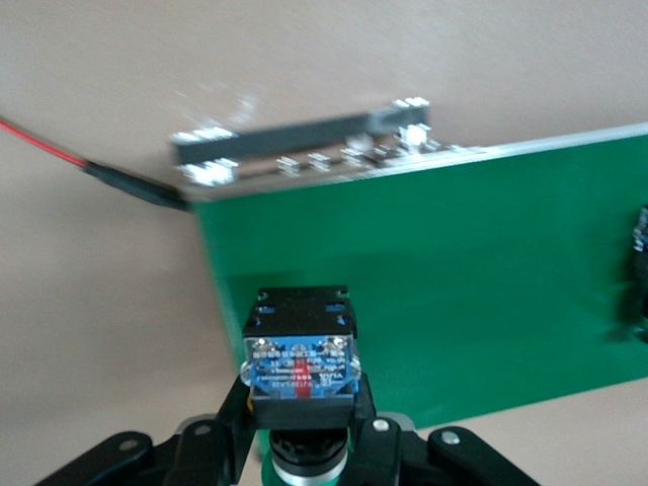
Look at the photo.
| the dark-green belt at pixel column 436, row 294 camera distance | 20 centimeters |
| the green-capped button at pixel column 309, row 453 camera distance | 13 centimeters |
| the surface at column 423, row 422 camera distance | 22 centimeters |
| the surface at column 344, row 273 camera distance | 19 centimeters |
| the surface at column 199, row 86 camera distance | 21 centimeters |
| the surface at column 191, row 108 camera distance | 22 centimeters |
